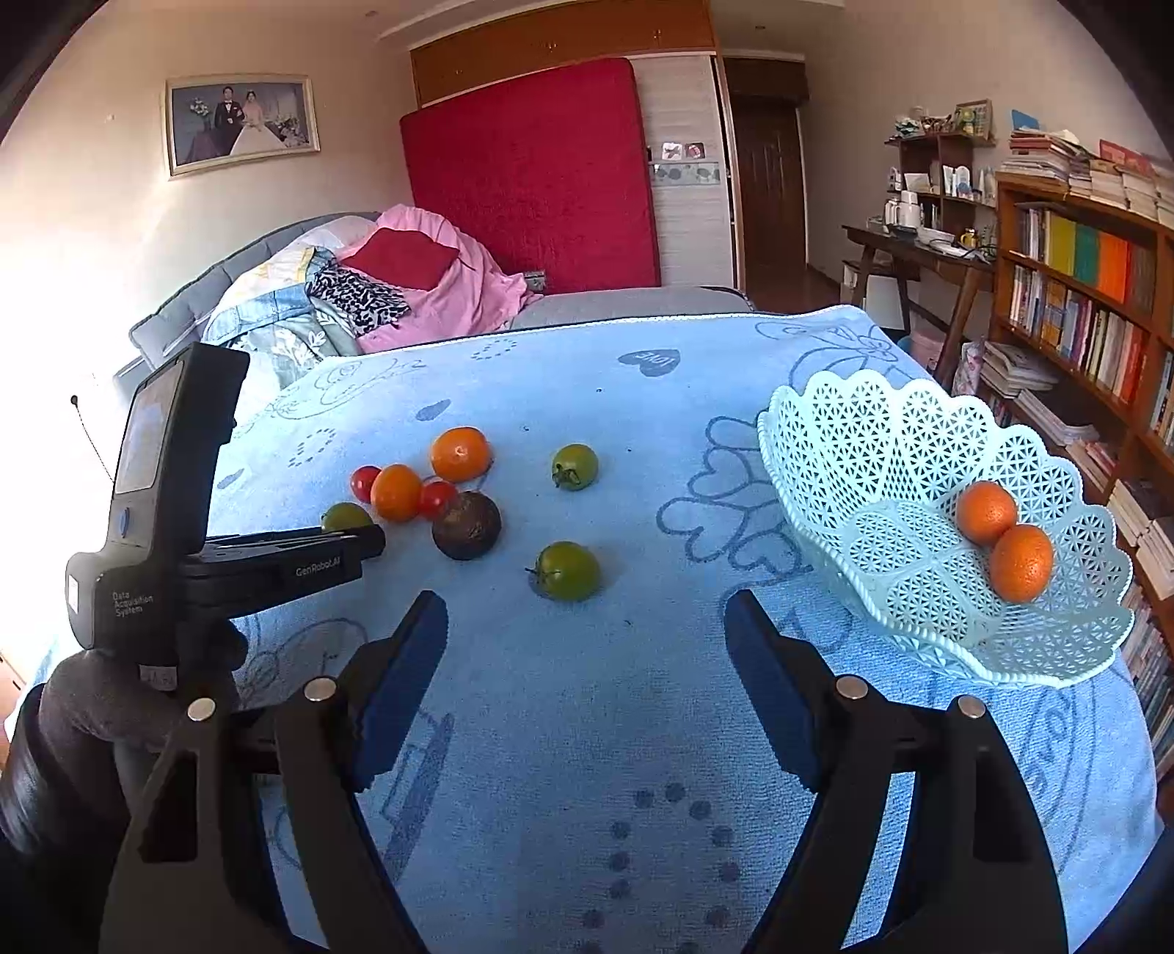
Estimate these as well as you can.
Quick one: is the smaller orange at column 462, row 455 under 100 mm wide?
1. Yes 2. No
1. Yes

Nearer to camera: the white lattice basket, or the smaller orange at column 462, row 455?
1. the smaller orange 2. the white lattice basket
2. the white lattice basket

